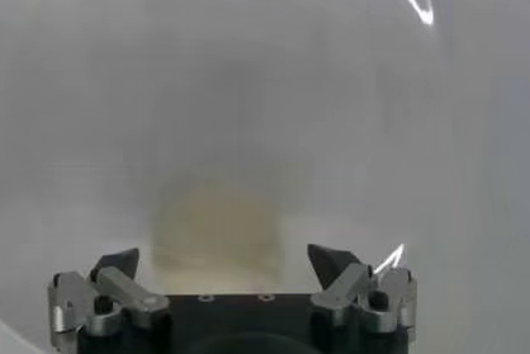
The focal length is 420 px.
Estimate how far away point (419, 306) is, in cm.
31.2
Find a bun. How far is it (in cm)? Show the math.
Position in the image: (217, 223)
Endpoints: (152, 239), (279, 234)
Apparent size = sqrt((279 - 152)^2 + (239 - 234)^2) = 127 px
Physical size ≈ 8.0 cm
Depth = focal length * physical size / apparent size = 420 * 8.0 / 127 = 26.5 cm
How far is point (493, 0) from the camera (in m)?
0.307
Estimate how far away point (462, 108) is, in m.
0.306
